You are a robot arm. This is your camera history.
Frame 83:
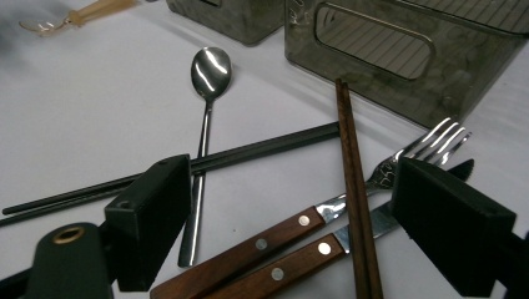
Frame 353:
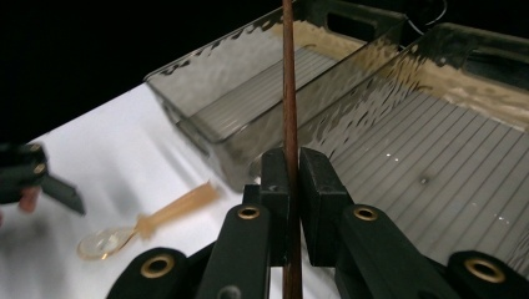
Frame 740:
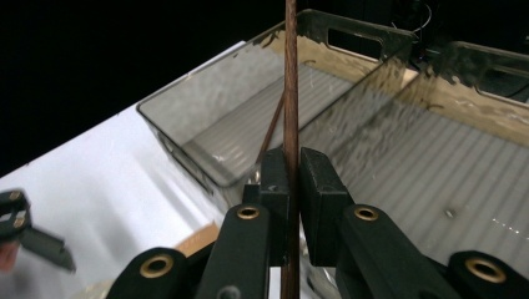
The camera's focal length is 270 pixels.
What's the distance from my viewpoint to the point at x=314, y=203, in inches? Maybe 2.9 inches.
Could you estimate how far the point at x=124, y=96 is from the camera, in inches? 23.3 inches from the camera.
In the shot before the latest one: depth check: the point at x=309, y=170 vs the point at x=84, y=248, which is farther The point at x=84, y=248 is further.
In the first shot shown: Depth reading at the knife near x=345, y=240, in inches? Maybe 5.8 inches.
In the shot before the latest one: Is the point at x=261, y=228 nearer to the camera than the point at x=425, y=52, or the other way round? The point at x=261, y=228 is closest.
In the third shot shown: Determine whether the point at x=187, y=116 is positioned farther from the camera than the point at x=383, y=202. Yes
